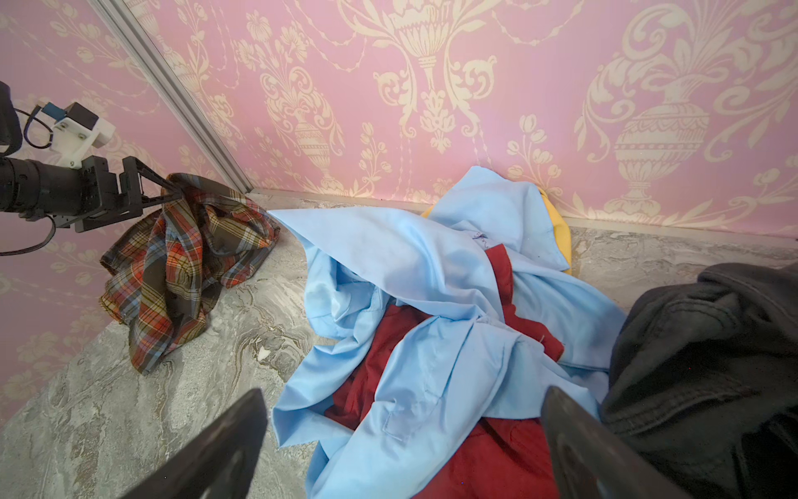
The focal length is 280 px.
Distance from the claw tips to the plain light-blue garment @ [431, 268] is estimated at 19.5cm.
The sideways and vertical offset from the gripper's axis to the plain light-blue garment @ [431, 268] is 3.5cm to the right and 6.2cm down.
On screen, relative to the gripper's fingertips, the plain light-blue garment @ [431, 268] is higher.
